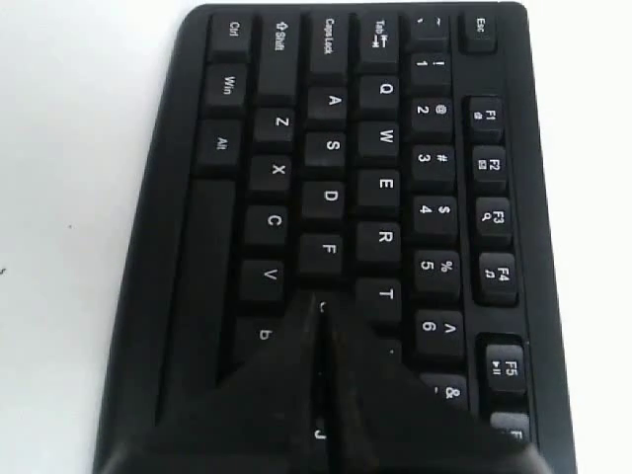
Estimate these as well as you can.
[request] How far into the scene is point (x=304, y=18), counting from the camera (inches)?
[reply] Looks like 7.6 in.
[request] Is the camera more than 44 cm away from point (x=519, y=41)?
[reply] No.
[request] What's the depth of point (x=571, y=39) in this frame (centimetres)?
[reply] Roughly 20.4 cm.
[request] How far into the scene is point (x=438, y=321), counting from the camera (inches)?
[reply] 6.0 in, roughly.
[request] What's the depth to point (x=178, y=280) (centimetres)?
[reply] It's about 16.5 cm away.
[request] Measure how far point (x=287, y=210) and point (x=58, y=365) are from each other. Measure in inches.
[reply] About 3.8 in, straight-line.
